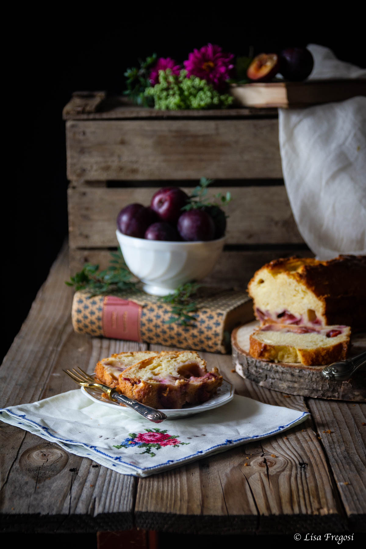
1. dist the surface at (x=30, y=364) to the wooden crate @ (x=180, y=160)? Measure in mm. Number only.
406
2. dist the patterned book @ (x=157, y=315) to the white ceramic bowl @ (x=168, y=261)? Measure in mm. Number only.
76
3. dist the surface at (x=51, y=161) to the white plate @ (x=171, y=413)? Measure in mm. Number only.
905
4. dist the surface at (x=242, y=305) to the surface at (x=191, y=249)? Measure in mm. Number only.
104
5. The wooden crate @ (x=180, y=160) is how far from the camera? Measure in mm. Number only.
1282
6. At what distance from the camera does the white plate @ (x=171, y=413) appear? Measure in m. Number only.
0.898
